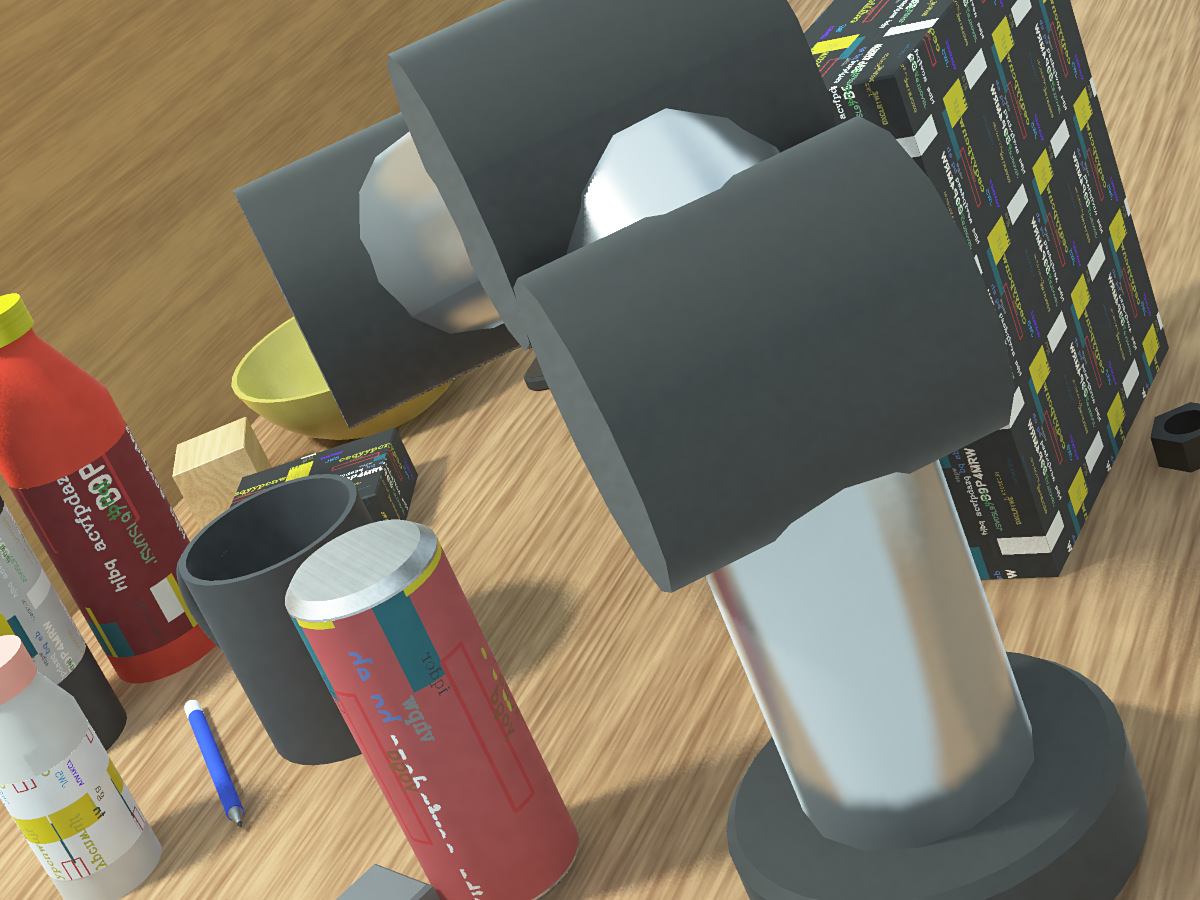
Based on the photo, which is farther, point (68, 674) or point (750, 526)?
point (68, 674)

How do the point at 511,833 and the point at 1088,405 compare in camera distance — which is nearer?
the point at 511,833

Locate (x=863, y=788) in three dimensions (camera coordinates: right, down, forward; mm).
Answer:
(75, 97, 597)

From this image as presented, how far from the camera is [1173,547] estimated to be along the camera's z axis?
0.747 m

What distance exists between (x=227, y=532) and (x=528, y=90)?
34.1 centimetres

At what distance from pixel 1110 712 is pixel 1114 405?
0.217 metres

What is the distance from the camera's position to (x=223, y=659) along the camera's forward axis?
948mm

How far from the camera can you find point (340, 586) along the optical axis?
65.6 cm

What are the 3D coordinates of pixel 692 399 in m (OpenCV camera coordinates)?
(0.023, -0.013, 0.522)

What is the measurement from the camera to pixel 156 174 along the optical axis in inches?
60.99

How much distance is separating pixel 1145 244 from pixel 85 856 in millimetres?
540

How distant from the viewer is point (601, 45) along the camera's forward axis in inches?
22.71

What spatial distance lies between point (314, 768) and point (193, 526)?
289mm

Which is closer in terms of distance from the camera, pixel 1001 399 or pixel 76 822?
pixel 1001 399

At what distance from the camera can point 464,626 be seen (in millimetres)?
671

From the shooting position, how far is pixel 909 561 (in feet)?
1.863

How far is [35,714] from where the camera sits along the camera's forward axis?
2.549 ft
